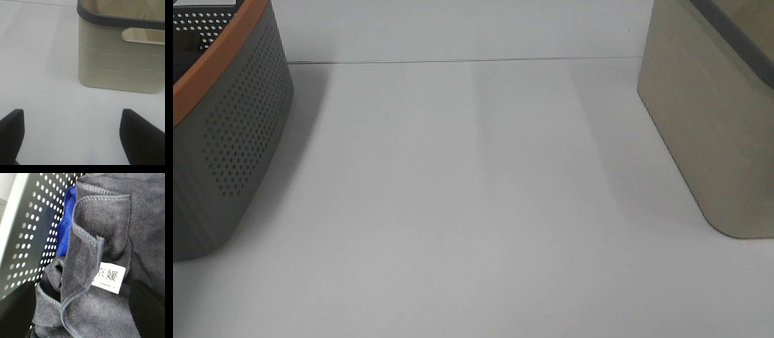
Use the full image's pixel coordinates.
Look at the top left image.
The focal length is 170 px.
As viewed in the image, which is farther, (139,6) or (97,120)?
(139,6)

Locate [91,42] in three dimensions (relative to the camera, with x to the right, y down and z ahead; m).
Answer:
(0.016, -0.073, 0.311)

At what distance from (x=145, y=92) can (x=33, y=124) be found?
26.9 centimetres

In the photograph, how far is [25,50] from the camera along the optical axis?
478mm

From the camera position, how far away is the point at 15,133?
0.101 meters

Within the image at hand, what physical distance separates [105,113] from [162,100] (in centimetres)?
14.5

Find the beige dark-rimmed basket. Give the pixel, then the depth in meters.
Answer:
[127, 68], 0.357 meters

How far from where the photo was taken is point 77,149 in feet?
1.105

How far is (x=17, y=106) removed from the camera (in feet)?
1.233

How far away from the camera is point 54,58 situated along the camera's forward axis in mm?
471

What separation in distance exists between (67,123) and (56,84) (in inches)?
4.08

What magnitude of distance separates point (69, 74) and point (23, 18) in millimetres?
285

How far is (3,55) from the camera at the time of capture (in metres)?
0.459

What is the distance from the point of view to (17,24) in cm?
54.3

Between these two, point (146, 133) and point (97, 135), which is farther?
point (97, 135)

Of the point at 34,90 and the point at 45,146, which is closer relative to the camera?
the point at 45,146

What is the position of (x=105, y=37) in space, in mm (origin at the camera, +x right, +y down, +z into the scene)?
(39, -77, 295)

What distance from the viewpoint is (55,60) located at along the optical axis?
1.532ft
